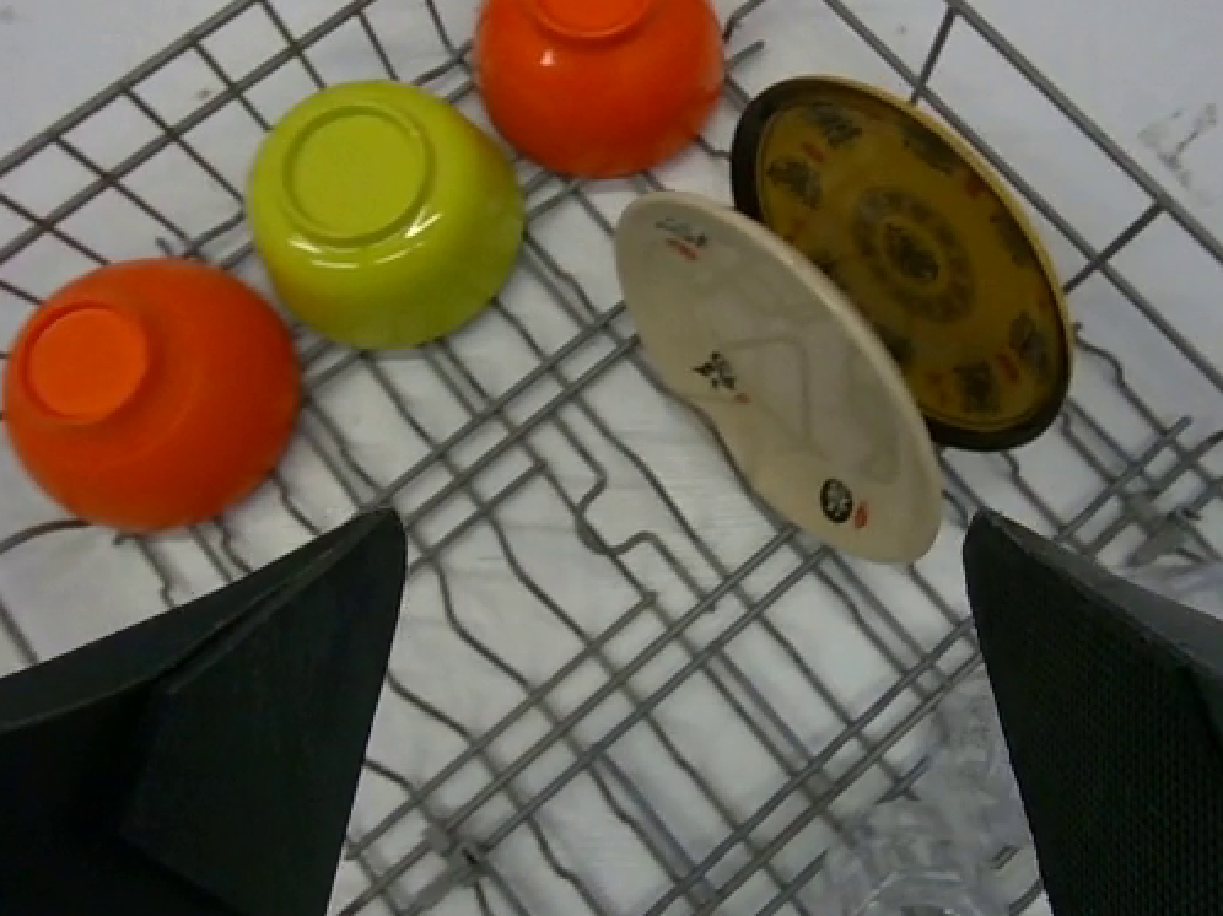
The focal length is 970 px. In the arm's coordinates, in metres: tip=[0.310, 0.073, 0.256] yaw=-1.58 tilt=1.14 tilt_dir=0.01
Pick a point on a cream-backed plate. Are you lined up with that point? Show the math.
Cream-backed plate: pixel (784, 374)
Spot straight below the gripper: (716, 598)
Gap right in the image: about 0.026 m
Gap up in the image: about 0.075 m
Image right, in the arm's axes = (cos(yaw), sin(yaw)) = (cos(-1.58), sin(-1.58)) = (-0.009, -1.000)
Image up, in the arm's axes = (-sin(yaw), cos(yaw)) = (1.000, -0.009)
Move = gap right * image right + gap up * image up = 0.026 * (-0.009, -1.000) + 0.075 * (1.000, -0.009) = (0.075, -0.027) m
New position = tip + move = (0.310, 0.073) + (0.075, -0.027) = (0.385, 0.046) m
Length of the move = sqrt(0.075^2 + (-0.027)^2) = 0.080 m
Lined up (within 0.02 m)? 0.080 >= 0.02, so no
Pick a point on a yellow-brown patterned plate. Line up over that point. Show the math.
Yellow-brown patterned plate: pixel (912, 256)
Spot straight below the gripper: (716, 598)
Gap right in the image: about 0.071 m
Gap up in the image: about 0.112 m
Image right, in the arm's axes = (cos(yaw), sin(yaw)) = (cos(-1.58), sin(-1.58)) = (-0.009, -1.000)
Image up, in the arm's axes = (-sin(yaw), cos(yaw)) = (1.000, -0.009)
Move = gap right * image right + gap up * image up = 0.071 * (-0.009, -1.000) + 0.112 * (1.000, -0.009) = (0.111, -0.072) m
New position = tip + move = (0.310, 0.073) + (0.111, -0.072) = (0.421, 0.001) m
Length of the move = sqrt(0.111^2 + (-0.072)^2) = 0.132 m
Lined up before moving (within 0.02 m)? 0.132 >= 0.02, so no
